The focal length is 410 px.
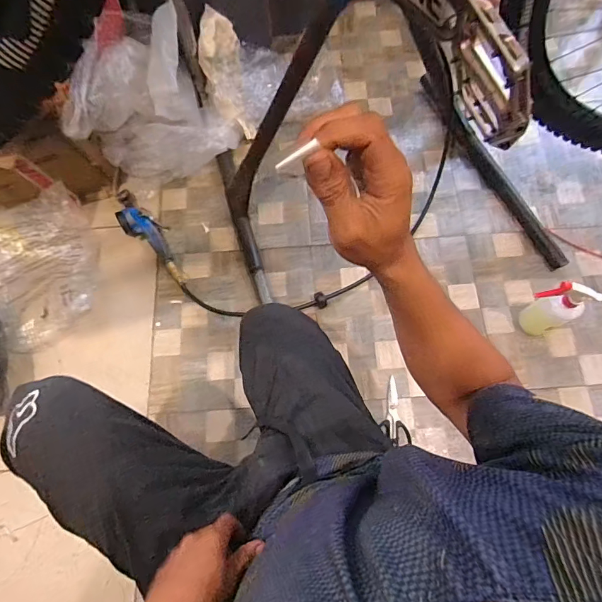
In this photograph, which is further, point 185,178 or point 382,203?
point 185,178

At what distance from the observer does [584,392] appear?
928 millimetres

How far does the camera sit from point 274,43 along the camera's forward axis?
1212mm

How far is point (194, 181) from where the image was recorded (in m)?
1.107

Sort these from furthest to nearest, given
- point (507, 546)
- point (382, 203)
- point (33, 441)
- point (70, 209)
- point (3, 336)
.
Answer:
point (70, 209) > point (3, 336) > point (33, 441) > point (382, 203) > point (507, 546)

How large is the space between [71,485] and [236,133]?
88.9 centimetres

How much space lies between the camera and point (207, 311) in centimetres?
101.2

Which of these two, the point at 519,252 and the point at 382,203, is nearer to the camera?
the point at 382,203

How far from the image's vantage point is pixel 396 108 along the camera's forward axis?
4.188ft

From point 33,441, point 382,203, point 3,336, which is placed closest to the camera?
point 382,203

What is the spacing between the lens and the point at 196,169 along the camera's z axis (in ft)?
3.597

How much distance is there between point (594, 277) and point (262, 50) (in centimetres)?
106.8

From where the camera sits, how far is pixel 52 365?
0.985 meters

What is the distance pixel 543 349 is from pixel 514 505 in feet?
2.729

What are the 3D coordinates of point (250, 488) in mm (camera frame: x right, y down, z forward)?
(-66, 245, 533)

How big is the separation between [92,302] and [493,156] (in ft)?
3.669

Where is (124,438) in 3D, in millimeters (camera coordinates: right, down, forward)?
(-225, 176, 524)

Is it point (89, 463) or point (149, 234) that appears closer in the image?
point (89, 463)

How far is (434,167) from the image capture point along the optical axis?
111.6cm

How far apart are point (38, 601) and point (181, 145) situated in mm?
1058

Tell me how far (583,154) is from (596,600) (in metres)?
1.233

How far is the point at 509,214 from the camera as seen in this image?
1.075 meters

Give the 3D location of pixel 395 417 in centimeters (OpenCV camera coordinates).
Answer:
(21.2, 26.2, 91.1)
